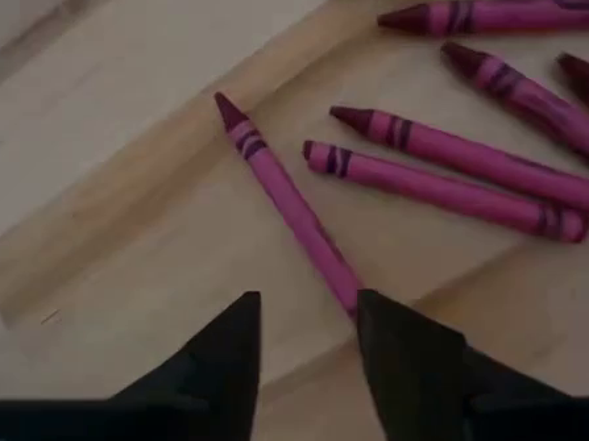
Looking at the gripper, is the maroon-purple crayon at pixel column 576, row 129 off to its left or its right? Reply in plain English.
I'd say right.
does the purple crayon at pixel column 534, row 217 fall within 30 mm of gripper tips
Nope.
How much farther forward along the gripper's pointing direction is the maroon-purple crayon at pixel column 576, row 129 than the fingertips? No need to be exact. Reply in plain English.
22 mm more.
vertical offset of the maroon-purple crayon at pixel column 576, row 129 from the tool axis in the gripper's own frame? No need to be exact. Reply in plain English.
Estimate: 43 mm up.
